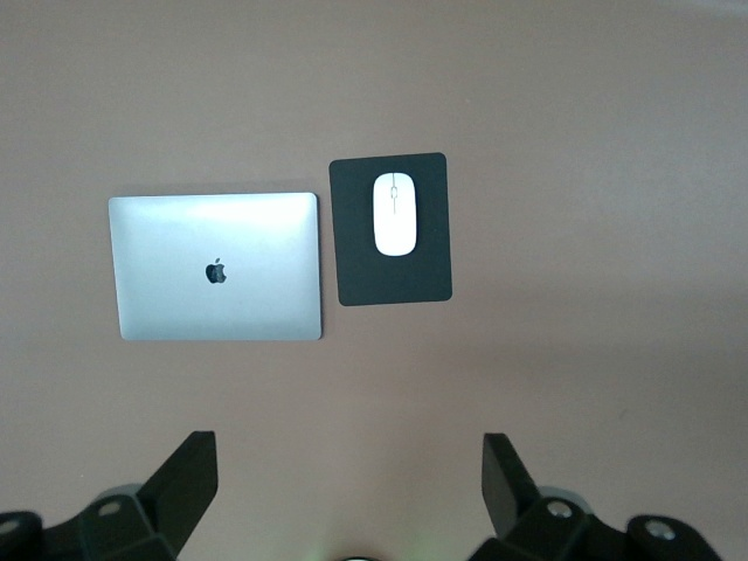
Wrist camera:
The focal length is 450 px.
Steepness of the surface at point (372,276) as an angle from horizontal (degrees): 1
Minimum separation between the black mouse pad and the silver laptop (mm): 21
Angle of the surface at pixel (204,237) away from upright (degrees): 89
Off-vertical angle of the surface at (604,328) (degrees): 90
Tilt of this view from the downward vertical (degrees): 7
